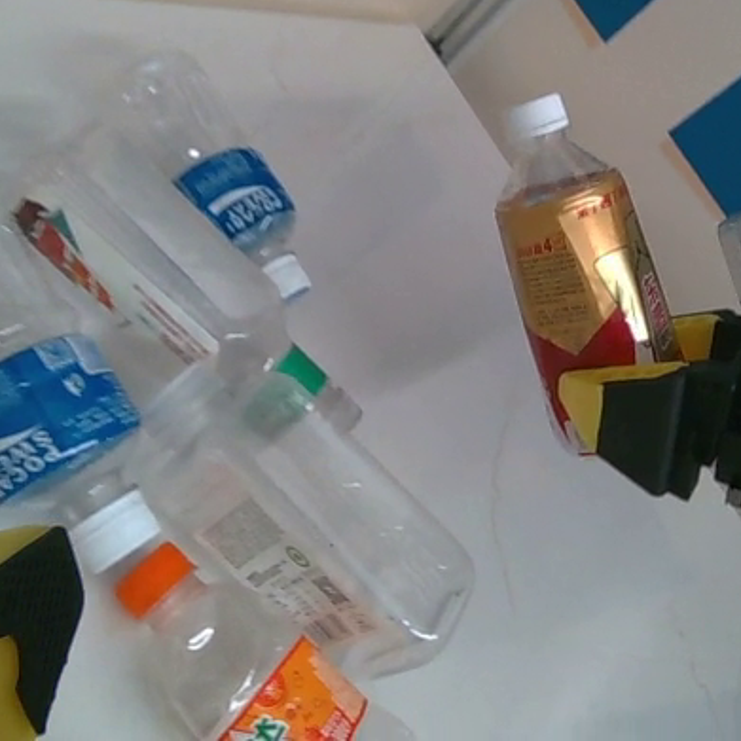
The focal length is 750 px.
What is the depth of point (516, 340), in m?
0.61
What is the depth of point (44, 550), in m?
0.09
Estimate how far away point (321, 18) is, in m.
0.67
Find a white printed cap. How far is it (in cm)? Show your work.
Pixel: (539, 116)
Edges: (507, 128), (566, 108)
Apparent size = sqrt((566 - 507)^2 + (128 - 108)^2) = 62 px
Actual size ≈ 3.0 cm
Distance = focal length * actual size / apparent size = 750 * 3.0 / 62 = 36.3 cm
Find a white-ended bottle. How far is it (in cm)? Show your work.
Pixel: (186, 129)
Edges: (132, 68), (290, 234)
Apparent size = sqrt((290 - 132)^2 + (234 - 68)^2) = 229 px
Actual size ≈ 12.8 cm
Distance = focal length * actual size / apparent size = 750 * 12.8 / 229 = 41.9 cm
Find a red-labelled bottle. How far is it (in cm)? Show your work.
Pixel: (590, 294)
Edges: (515, 288), (646, 249)
Apparent size = sqrt((646 - 515)^2 + (288 - 249)^2) = 137 px
Actual size ≈ 6.6 cm
Distance = focal length * actual size / apparent size = 750 * 6.6 / 137 = 36.1 cm
